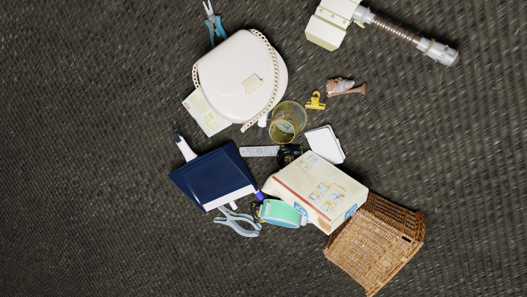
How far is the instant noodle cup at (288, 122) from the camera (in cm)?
100.5
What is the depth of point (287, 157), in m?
1.056
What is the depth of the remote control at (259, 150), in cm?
111.7
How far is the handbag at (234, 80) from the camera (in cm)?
95.5
